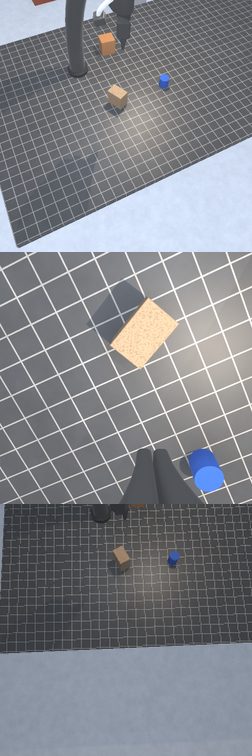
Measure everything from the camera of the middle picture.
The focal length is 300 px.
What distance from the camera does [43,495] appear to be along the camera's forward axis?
1.594ft

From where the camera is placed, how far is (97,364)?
0.424 metres

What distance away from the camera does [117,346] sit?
341mm

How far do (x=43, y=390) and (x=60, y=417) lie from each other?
1.86 inches

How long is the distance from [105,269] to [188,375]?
180mm

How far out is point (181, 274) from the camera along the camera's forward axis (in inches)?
15.28

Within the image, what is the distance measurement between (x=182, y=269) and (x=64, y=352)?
0.633 ft

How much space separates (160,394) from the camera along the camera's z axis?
1.421ft

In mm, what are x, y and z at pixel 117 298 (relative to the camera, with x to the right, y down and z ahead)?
(-11, -104, 399)

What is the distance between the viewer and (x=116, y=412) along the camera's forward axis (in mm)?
443

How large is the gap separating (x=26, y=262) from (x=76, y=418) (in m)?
0.223

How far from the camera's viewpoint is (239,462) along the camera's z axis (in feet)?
1.506

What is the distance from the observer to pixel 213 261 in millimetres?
382

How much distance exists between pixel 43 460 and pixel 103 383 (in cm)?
15.7

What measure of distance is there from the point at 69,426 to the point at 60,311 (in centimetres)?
16.8

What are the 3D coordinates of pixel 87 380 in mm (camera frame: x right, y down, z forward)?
(-55, 3, 431)

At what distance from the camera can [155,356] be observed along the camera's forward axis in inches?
16.46

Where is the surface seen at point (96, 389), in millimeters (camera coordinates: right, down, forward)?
(-42, 16, 434)
